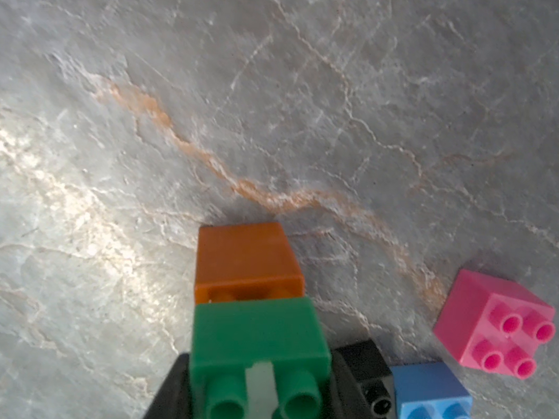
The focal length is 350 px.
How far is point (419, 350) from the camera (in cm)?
16.2
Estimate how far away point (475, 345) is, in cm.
14.1
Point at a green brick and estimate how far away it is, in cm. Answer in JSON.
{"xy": [259, 409], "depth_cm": 7.9}
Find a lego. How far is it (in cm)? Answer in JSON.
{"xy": [435, 398], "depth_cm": 14.6}
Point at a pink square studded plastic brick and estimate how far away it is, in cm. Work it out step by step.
Position in the image: (494, 324)
Endpoints: (477, 368), (515, 283)
Apparent size = sqrt((515 - 477)^2 + (368 - 283)^2) = 93 px
Real size: about 3.7 cm
Depth = focal length * real size / apparent size = 350 * 3.7 / 93 = 13.9 cm
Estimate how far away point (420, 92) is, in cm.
13.1
